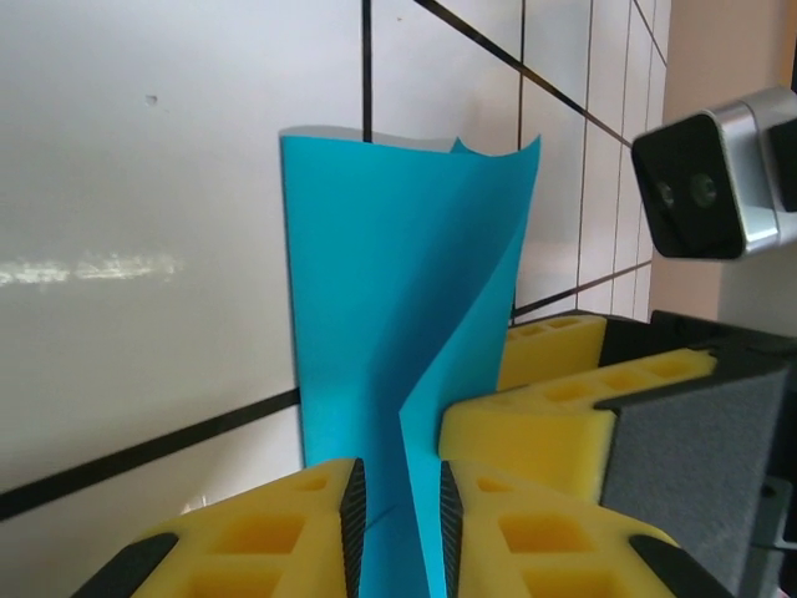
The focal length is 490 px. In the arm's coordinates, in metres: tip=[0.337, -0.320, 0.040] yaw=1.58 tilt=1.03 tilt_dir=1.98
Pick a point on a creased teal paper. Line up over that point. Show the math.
Creased teal paper: pixel (405, 237)
Going straight down, the gripper lands at: (291, 446)
Gap right in the image ≈ 0.035 m
Gap up in the image ≈ 0.047 m
Image right, in the arm's axes = (cos(yaw), sin(yaw)) = (cos(1.58), sin(1.58)) = (-0.009, 1.000)
Image up, in the arm's axes = (-sin(yaw), cos(yaw)) = (-1.000, -0.009)
Move = gap right × image right + gap up × image up = 0.035 × (-0.009, 1.000) + 0.047 × (-1.000, -0.009) = (-0.047, 0.035) m
Goal = tip + move = (0.337, -0.320) + (-0.047, 0.035) = (0.290, -0.285) m
Distance to move = √((-0.047)² + 0.035²) = 0.059 m
Lined up before the move (within 0.02 m)? 0.059 ≥ 0.02, so no
